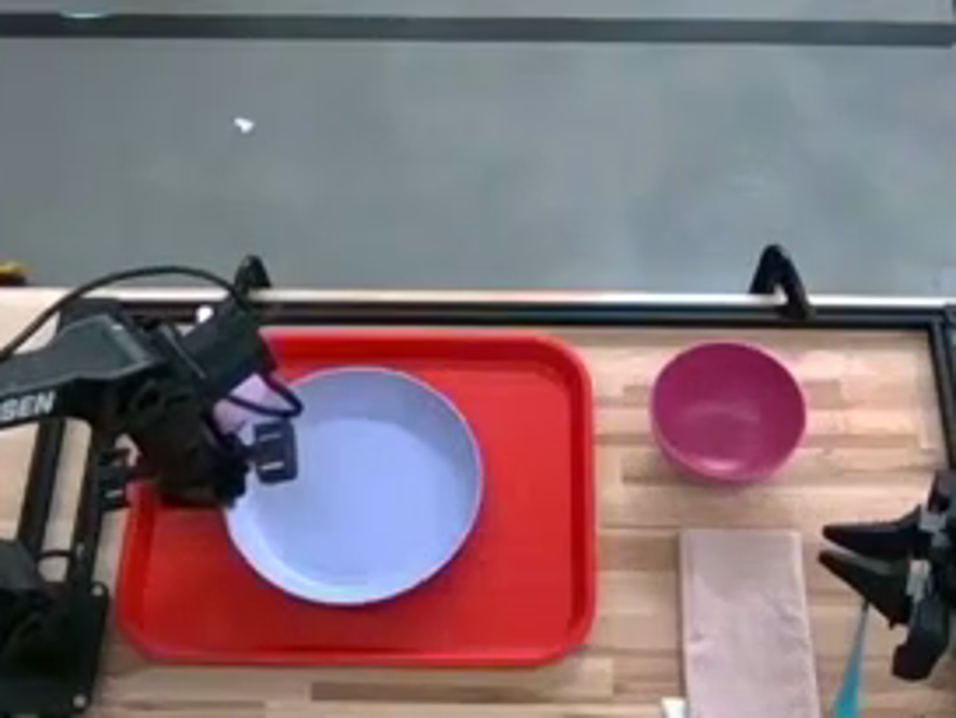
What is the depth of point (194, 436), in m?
0.912
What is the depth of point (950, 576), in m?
0.837
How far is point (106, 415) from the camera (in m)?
0.808
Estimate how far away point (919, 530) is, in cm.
88.6
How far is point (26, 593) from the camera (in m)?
0.899
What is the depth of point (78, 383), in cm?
77.9
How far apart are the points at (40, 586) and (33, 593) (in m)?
0.018
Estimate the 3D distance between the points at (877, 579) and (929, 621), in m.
0.075
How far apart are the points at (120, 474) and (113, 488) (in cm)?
1.4
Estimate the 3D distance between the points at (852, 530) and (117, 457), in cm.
62.8
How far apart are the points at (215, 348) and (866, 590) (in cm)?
54.8
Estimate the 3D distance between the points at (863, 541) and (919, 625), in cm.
11.7
